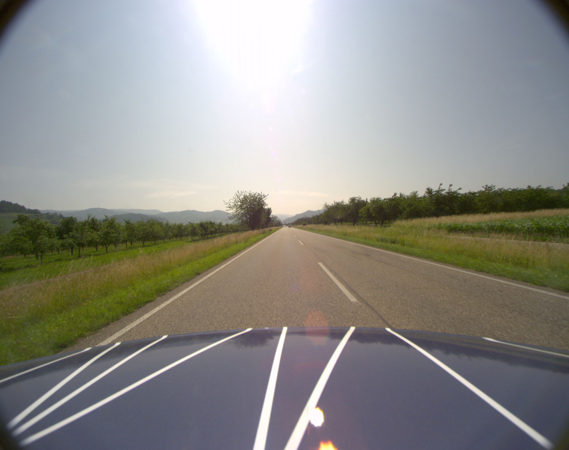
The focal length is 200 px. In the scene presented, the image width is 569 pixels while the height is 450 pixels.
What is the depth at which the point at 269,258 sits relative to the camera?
10488mm

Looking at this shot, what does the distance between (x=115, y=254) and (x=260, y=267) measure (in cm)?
2798

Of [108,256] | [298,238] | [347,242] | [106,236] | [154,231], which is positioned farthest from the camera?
[154,231]

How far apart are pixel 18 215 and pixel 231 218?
32.8 m

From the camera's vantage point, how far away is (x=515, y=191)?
180 ft

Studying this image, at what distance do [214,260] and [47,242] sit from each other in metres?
23.6

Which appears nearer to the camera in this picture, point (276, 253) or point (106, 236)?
point (276, 253)

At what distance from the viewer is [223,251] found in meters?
14.8

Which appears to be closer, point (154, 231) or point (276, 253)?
point (276, 253)

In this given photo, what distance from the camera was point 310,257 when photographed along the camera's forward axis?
10138mm

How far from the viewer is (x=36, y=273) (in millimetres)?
16935

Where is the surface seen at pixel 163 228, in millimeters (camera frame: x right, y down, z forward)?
(-26767, 370, 43856)

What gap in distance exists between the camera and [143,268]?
8.40m

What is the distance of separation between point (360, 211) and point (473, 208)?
2371 centimetres

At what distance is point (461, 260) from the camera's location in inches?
315

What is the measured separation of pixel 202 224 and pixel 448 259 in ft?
183

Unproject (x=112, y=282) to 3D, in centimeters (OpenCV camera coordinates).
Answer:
(-521, 166, 603)

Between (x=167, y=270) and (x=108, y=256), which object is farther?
(x=108, y=256)

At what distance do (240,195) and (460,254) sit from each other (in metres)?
46.8

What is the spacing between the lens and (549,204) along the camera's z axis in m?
52.1

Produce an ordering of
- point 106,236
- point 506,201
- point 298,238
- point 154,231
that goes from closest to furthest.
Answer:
point 298,238, point 106,236, point 154,231, point 506,201

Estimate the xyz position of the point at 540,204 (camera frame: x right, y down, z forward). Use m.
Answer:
(65.45, -5.83, 51.36)

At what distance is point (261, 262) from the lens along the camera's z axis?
923cm
